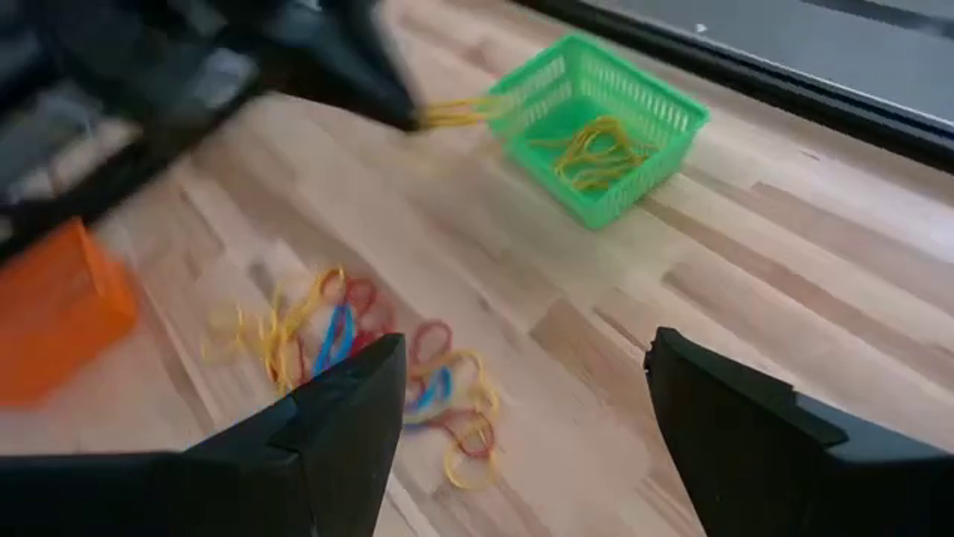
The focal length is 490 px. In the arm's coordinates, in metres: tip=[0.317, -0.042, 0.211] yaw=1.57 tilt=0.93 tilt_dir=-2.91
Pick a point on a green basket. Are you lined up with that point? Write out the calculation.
Green basket: at (577, 84)
Where the gripper would land if lowered vertically: (610, 480)
Offset right in the picture ≈ 0.013 m (measured parallel to the ground, though from here the point appears left of the landing spot)
Offset up in the picture ≈ 0.328 m
Picture right, in the arm's axes = (cos(yaw), sin(yaw)) = (cos(1.57), sin(1.57)) = (0.001, 1.000)
Picture up, in the arm's axes = (-sin(yaw), cos(yaw)) = (-1.000, 0.001)
Move = offset right * picture right + offset up * picture up = 0.013 * (0.001, 1.000) + 0.328 * (-1.000, 0.001) = (-0.328, 0.013) m
Goal = tip + move = (0.317, -0.042) + (-0.328, 0.013) = (-0.011, -0.029) m
Distance to move = sqrt((-0.328)^2 + 0.013^2) = 0.328 m
Lined up (within 0.02 m)? 0.328 >= 0.02, so no
